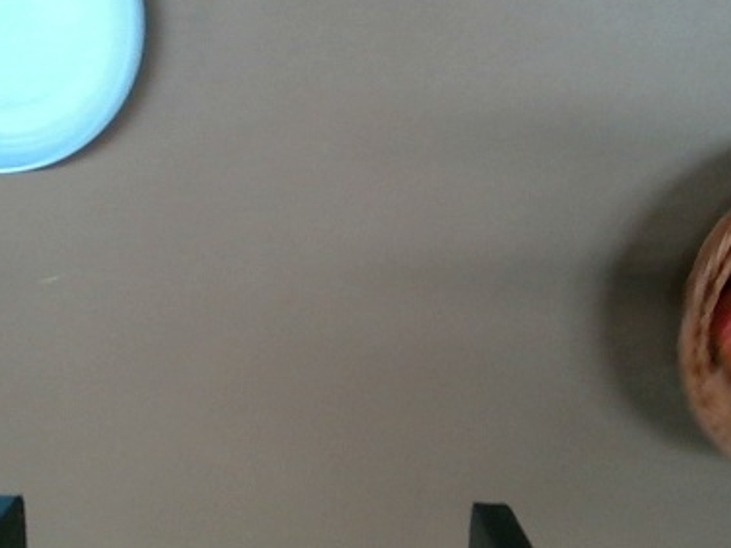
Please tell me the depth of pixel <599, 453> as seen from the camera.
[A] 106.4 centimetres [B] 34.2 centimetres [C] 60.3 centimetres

C

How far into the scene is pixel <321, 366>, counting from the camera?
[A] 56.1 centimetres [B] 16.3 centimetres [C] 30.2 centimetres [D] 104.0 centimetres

A

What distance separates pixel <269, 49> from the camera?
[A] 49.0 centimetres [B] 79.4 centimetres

A

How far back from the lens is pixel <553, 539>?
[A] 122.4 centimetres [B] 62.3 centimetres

B

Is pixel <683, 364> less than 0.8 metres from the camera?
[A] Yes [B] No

A

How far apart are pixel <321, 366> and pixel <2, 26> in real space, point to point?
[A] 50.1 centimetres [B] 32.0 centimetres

B

